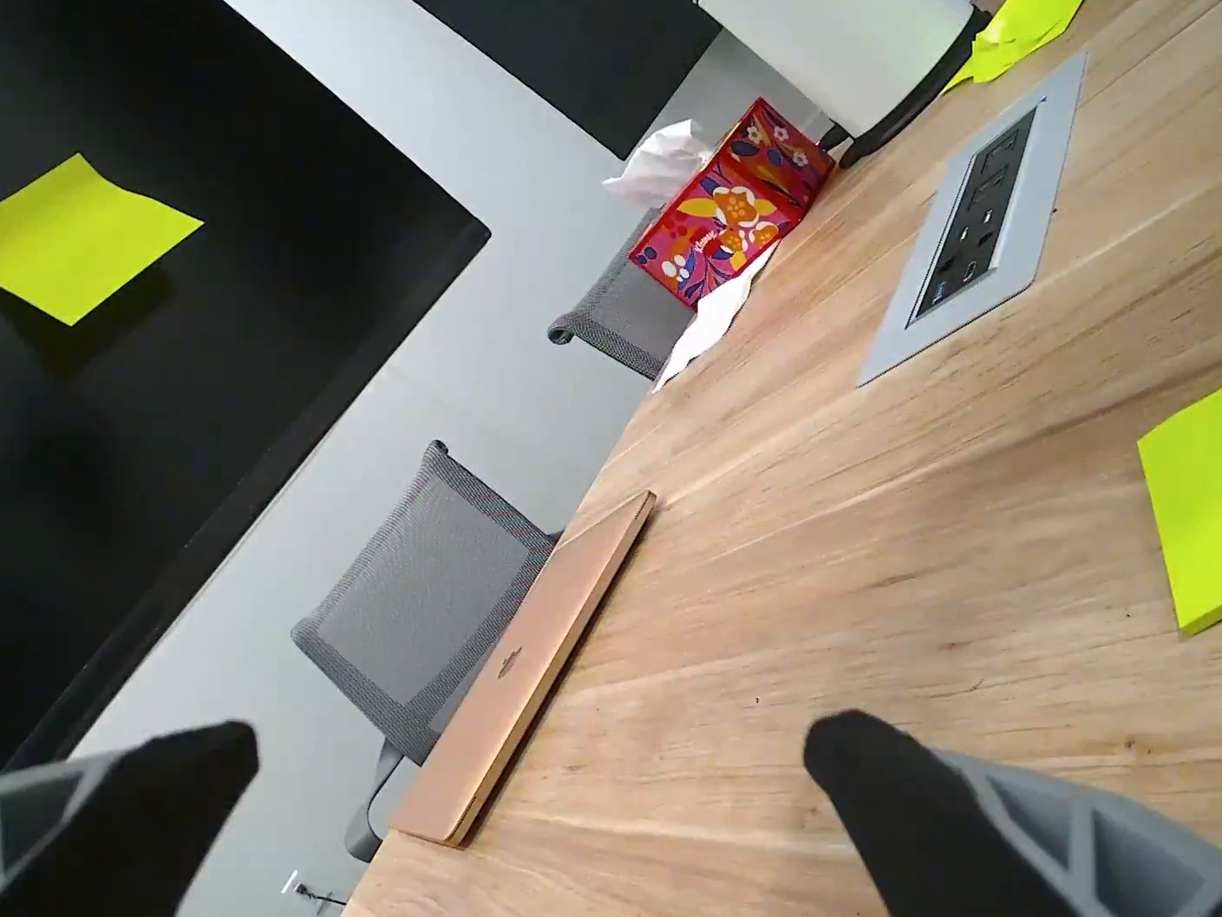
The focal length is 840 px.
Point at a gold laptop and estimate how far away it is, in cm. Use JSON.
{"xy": [513, 684], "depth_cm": 63.5}
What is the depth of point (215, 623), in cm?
234.3
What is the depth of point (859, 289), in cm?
58.1
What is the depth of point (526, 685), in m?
0.600
